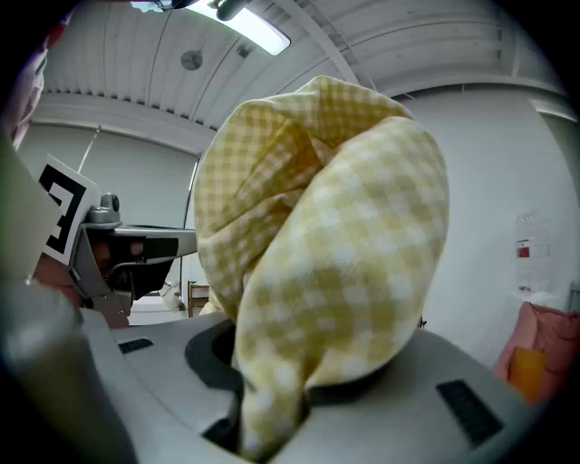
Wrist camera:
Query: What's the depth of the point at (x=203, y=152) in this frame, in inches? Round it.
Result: 63 inches
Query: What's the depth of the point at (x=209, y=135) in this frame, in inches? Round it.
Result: 60 inches
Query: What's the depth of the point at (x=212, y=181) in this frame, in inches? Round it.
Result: 3 inches
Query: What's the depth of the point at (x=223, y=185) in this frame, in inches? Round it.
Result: 3 inches
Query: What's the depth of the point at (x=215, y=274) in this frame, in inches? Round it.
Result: 3 inches
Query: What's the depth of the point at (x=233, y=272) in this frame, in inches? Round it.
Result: 3 inches
